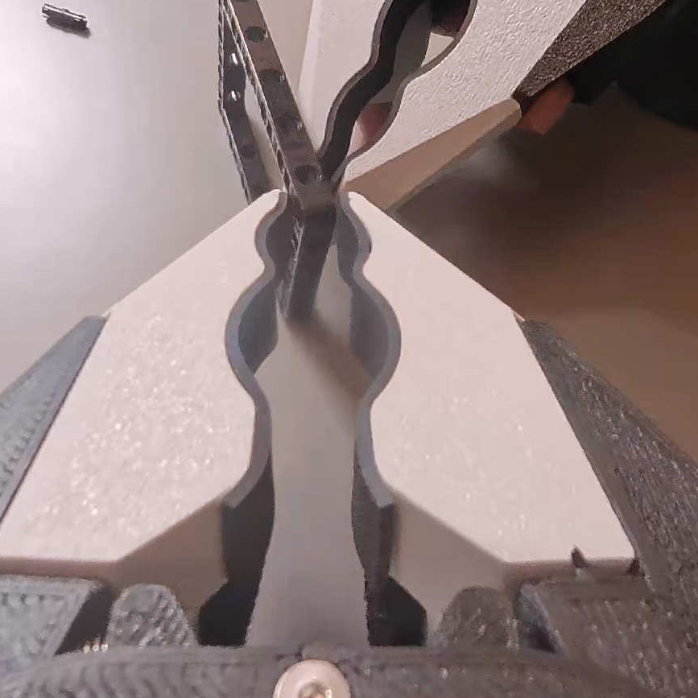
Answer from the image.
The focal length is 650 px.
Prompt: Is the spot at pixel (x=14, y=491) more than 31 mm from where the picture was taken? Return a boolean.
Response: true

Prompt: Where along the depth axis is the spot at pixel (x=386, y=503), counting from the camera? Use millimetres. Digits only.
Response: 73

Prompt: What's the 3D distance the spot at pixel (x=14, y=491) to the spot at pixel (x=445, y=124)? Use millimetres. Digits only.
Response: 119

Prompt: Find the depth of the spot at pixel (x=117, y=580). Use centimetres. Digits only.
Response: 6.6

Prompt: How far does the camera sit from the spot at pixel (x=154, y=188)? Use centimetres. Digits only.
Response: 20.3

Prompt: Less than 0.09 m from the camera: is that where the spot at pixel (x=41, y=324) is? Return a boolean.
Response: false

